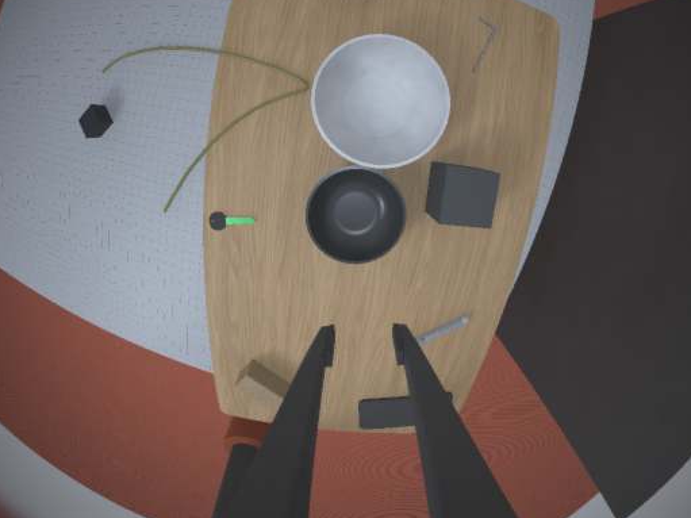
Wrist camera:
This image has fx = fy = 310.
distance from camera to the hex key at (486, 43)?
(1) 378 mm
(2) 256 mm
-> (2)
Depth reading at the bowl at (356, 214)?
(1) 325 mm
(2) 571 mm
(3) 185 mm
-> (1)
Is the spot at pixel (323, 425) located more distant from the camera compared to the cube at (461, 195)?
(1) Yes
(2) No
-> (1)
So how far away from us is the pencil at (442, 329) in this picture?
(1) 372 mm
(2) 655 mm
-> (1)
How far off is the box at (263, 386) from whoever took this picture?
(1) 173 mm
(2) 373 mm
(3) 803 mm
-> (2)
